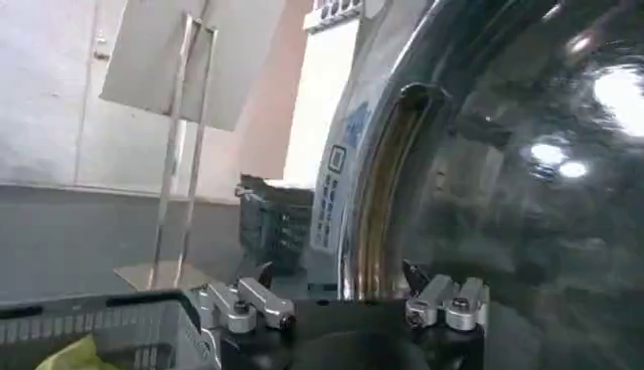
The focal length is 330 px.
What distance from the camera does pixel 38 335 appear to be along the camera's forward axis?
61.1 centimetres

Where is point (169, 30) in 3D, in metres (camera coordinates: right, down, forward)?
(-0.501, -0.515, 1.057)

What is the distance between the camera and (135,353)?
2.318 ft

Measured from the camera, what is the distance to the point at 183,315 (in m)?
0.738

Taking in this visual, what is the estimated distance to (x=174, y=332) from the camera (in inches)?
29.68

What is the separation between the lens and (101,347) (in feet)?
2.199

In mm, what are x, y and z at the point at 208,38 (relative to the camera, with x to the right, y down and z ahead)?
(-397, -518, 1123)

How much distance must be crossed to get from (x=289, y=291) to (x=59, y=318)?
3.333ft

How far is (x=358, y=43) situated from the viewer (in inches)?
77.65

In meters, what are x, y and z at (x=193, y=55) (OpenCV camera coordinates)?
(-0.444, -0.455, 1.111)

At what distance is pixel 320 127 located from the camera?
2.110 meters

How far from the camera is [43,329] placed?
2.021 feet

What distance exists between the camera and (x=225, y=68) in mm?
1181
